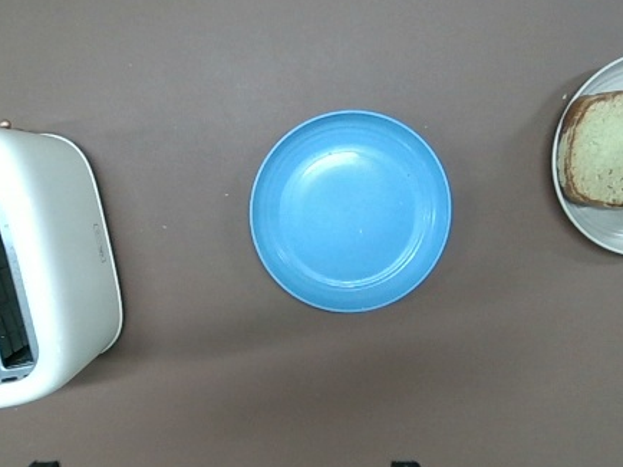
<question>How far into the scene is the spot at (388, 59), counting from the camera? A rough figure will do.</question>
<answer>About 57 centimeters.</answer>
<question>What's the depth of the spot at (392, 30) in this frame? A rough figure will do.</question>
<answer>About 57 centimeters.</answer>
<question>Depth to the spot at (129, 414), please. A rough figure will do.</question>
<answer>About 59 centimeters.</answer>
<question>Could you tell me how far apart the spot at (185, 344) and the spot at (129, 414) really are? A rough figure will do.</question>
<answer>About 10 centimeters.</answer>
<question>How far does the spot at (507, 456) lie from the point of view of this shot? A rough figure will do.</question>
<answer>About 62 centimeters.</answer>
